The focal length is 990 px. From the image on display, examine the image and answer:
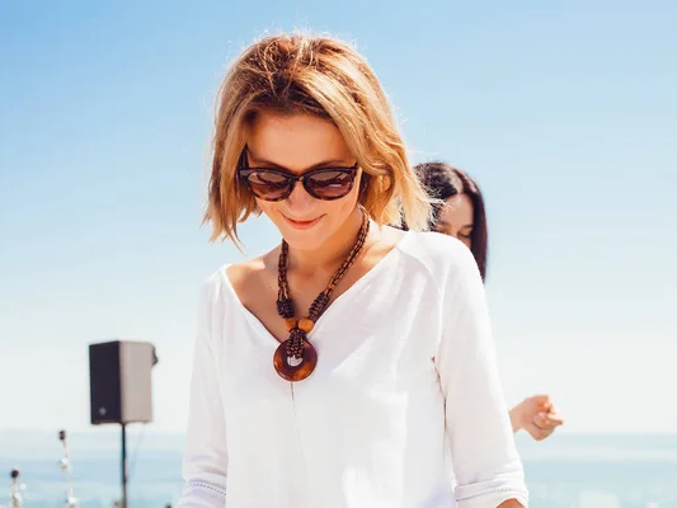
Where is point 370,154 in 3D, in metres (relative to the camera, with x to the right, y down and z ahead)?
(0.05, -0.16, 1.54)

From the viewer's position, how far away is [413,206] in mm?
1630

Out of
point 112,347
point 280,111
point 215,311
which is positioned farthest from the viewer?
point 112,347

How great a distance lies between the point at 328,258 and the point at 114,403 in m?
6.87

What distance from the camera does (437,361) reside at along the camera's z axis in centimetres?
157

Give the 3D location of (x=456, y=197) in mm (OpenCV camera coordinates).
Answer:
(364, -174, 3050)

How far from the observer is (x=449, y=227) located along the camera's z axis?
301cm

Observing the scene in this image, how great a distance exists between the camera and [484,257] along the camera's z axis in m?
3.03

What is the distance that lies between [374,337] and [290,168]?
0.30 m

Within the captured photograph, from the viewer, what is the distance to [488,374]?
1.52 meters

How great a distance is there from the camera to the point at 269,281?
177 centimetres

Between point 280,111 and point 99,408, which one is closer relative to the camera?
point 280,111

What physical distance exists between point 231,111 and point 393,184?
29 centimetres

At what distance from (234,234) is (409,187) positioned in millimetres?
331

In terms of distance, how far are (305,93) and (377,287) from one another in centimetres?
35

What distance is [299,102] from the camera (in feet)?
4.91

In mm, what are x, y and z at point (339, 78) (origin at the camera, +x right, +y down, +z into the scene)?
(2, -271, 1523)

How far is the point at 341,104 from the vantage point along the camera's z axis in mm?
1479

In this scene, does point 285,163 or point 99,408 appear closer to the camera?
point 285,163

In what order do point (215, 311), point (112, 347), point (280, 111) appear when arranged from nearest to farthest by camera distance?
point (280, 111)
point (215, 311)
point (112, 347)

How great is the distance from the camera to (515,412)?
314 cm

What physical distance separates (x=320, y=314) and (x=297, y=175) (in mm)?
256
